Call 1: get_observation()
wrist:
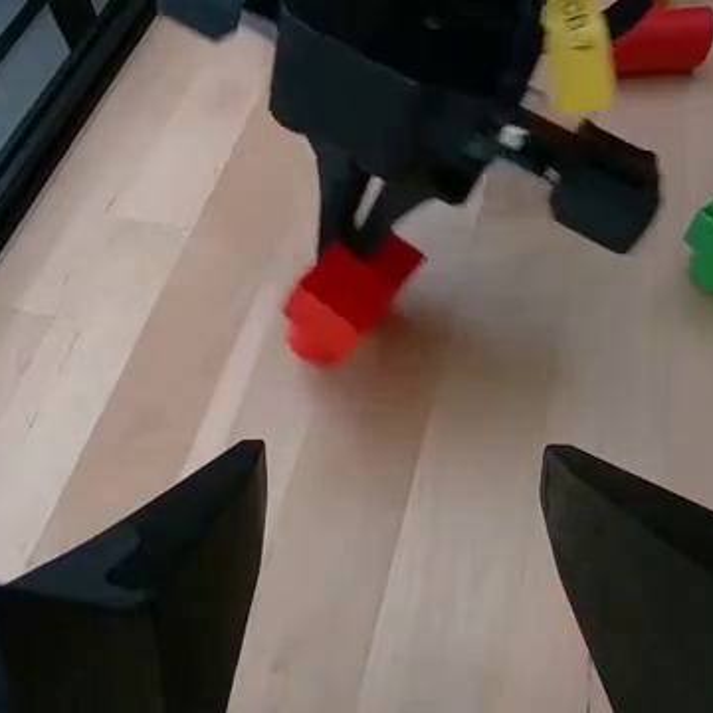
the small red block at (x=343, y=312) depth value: 24 centimetres.
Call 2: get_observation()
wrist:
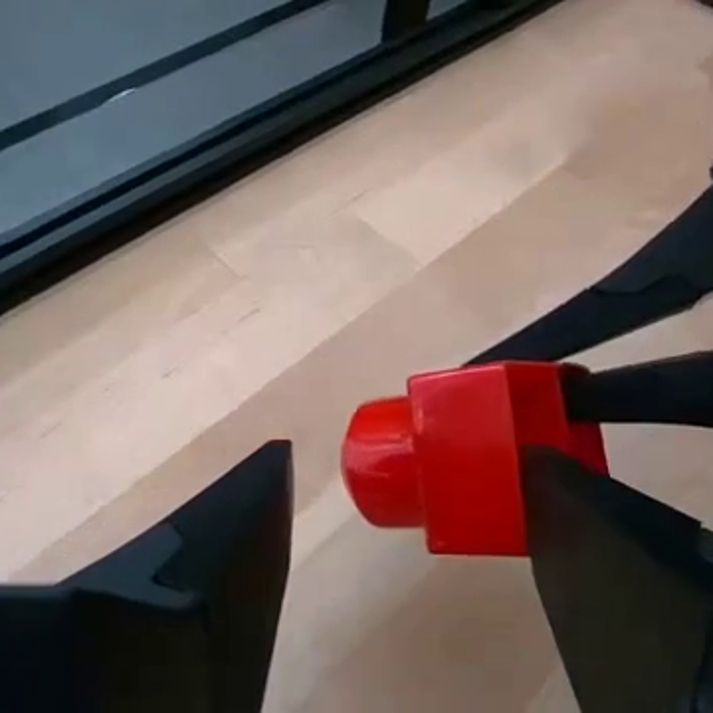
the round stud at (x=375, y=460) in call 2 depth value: 12 centimetres.
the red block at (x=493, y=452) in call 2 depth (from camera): 11 centimetres.
